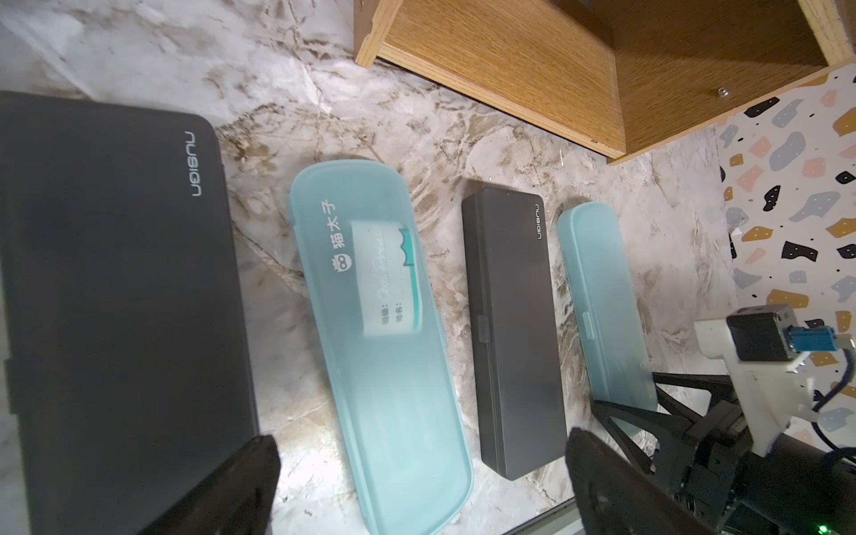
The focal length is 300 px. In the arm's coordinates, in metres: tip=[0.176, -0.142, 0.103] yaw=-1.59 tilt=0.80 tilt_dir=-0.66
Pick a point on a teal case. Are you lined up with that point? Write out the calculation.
Teal case: pixel (379, 322)
Spot straight below the gripper: (347, 397)
Offset right in the picture ≈ 0.016 m
Offset up in the picture ≈ 0.037 m
Picture right, in the arm's axes = (cos(yaw), sin(yaw)) = (cos(-1.59), sin(-1.59)) = (-0.019, -1.000)
Picture up, in the arm's axes = (-sin(yaw), cos(yaw)) = (1.000, -0.019)
Move = offset right · picture right + offset up · picture up = 0.016 · (-0.019, -1.000) + 0.037 · (1.000, -0.019) = (0.037, -0.017) m
Target = tip + move = (0.176, -0.142) + (0.037, -0.017) = (0.213, -0.159) m
Length of the move = √(0.037² + (-0.017)²) = 0.041 m
Lined up (within 0.02 m)? 0.041 ≥ 0.02, so no
